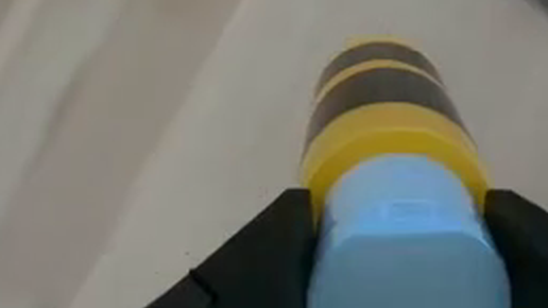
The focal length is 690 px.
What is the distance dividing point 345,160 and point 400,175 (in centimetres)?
1.2

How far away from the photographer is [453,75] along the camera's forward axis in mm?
327

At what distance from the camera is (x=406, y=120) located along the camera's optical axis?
4.31 inches

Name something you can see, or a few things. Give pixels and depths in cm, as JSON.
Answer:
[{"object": "yellow paint bottle", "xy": [387, 198], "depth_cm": 9.0}]

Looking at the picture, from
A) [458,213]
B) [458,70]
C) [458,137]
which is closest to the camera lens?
[458,213]

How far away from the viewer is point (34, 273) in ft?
1.13

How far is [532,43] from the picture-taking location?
0.32m

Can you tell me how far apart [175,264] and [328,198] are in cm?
24.8

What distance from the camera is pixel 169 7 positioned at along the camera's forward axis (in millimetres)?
333

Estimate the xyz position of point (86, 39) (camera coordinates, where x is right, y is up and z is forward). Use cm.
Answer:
(-9.0, 5.6, 33.6)

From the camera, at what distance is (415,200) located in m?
0.09

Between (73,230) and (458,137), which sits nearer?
(458,137)

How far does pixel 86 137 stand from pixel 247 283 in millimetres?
280

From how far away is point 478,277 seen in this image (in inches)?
3.36

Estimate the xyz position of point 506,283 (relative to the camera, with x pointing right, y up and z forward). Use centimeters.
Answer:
(3.0, -1.6, 8.7)

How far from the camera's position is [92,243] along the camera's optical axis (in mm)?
342

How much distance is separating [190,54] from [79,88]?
0.182 feet

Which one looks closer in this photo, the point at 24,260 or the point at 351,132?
the point at 351,132
